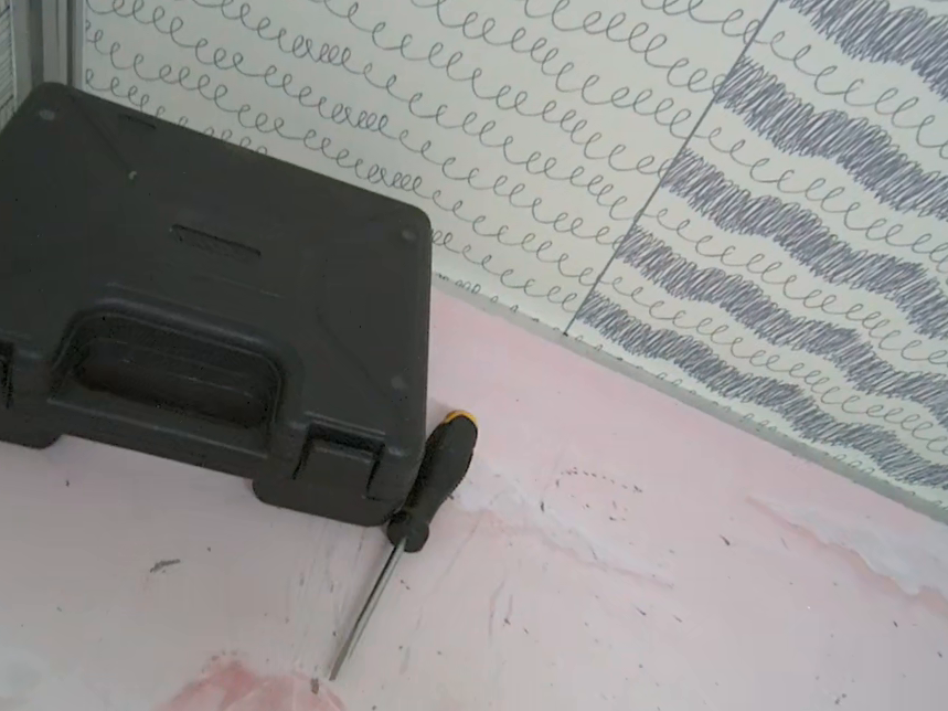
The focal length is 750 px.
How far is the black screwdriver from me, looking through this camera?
397 mm.
